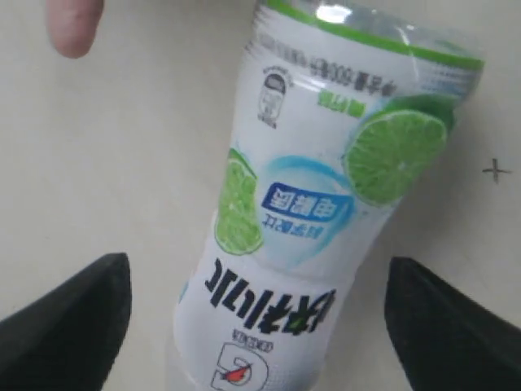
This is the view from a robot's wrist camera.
Quick sanity check: is the bottle at x=309, y=204 closer than 5 cm to the end effector tips? Yes or no?
Answer: Yes.
